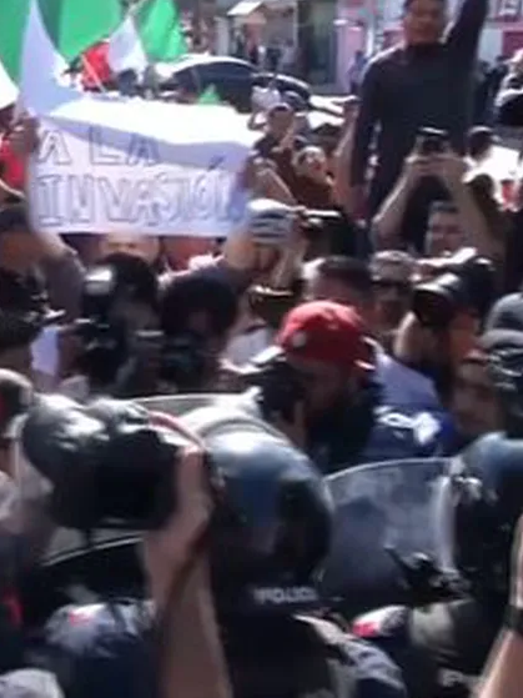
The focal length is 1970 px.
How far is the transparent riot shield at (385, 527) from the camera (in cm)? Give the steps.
Opposite edges: (385, 462), (385, 605)
Physical size ≈ 26.7 cm
Size in pixels = 605 − 462 = 143 px
Distance = focal length × physical size / size in pixels = 1970 × 26.7 / 143 = 367.8 cm
